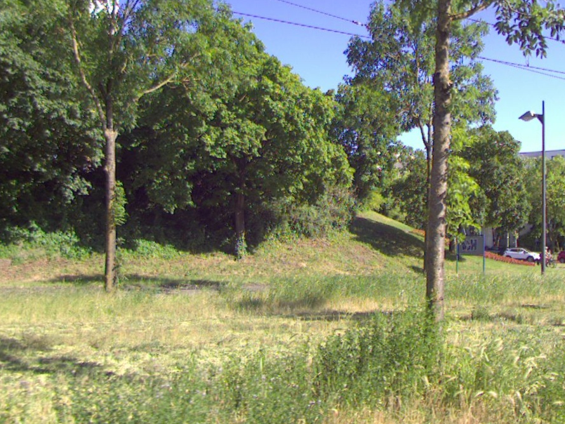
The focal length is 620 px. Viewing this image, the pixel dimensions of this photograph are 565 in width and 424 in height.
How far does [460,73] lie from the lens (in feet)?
15.5

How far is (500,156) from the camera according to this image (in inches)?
1551

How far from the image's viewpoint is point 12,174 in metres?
30.8

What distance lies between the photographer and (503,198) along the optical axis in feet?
126

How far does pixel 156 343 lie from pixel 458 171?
470 cm

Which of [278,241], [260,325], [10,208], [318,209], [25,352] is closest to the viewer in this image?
[25,352]

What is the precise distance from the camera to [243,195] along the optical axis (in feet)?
100

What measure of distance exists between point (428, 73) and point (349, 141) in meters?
39.4

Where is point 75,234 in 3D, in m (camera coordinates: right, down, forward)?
(-9.27, 0.97, 27.94)

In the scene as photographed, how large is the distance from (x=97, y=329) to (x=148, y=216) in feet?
79.4

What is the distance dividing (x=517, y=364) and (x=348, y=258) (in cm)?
2822

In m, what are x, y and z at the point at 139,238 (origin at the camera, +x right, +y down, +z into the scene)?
(-6.75, 1.21, 29.34)

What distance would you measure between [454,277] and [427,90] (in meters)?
11.0

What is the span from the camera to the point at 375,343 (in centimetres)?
473

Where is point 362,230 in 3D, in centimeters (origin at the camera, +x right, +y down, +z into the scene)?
(490, 111, 3838)

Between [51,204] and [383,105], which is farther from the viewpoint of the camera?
[51,204]

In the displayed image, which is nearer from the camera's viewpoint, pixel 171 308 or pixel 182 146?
pixel 171 308

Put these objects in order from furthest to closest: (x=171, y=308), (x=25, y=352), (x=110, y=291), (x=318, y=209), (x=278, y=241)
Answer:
(x=318, y=209)
(x=278, y=241)
(x=110, y=291)
(x=171, y=308)
(x=25, y=352)

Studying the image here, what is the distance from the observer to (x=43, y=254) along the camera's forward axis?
2597 centimetres

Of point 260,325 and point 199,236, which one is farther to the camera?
point 199,236

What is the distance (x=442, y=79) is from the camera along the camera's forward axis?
4792 millimetres

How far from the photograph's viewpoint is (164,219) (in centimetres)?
3156

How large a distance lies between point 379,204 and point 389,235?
12.8 metres
